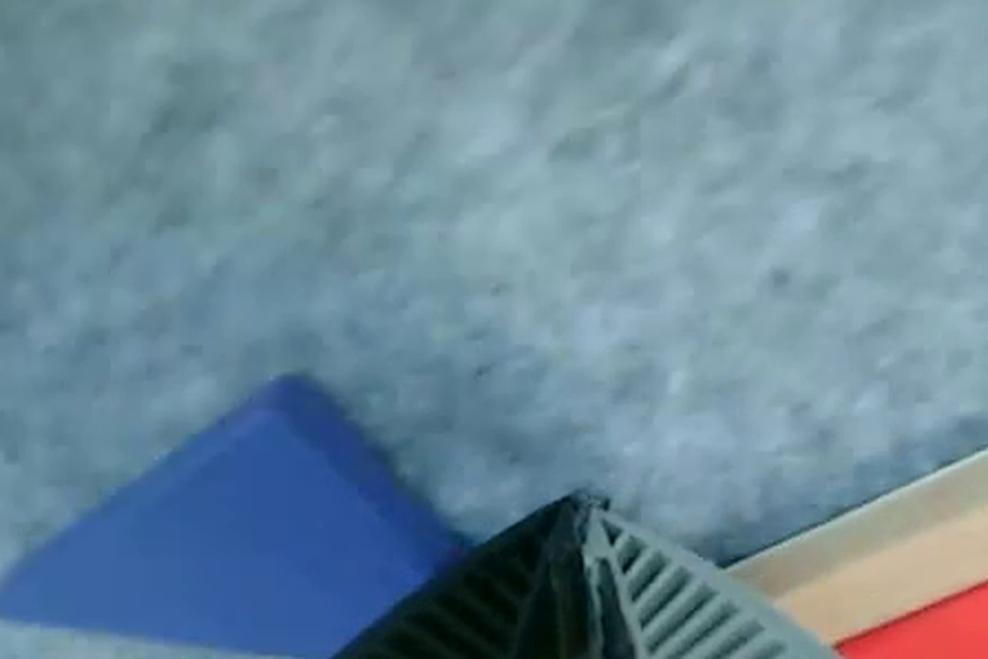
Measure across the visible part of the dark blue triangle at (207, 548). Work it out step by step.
True size ≈ 2.8 cm
Endpoints: (153, 470), (282, 655)
Size in the image = √((282 - 153)² + (655 - 470)²) = 226 px
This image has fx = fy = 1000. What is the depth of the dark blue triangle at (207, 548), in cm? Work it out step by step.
Distance = focal length · true size / size in the image = 1000 · 2.8 / 226 = 12.4 cm
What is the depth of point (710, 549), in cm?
11.5
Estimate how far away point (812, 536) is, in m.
0.113
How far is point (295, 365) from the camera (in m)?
0.104
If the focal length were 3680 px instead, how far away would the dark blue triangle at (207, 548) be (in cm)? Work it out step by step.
Distance = focal length · true size / size in the image = 3680 · 2.8 / 226 = 45.6 cm
